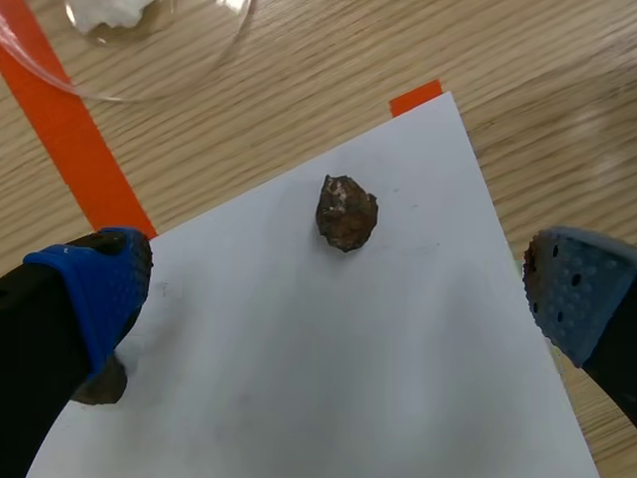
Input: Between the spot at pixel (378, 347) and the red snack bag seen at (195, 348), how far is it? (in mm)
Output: I don't see a red snack bag.
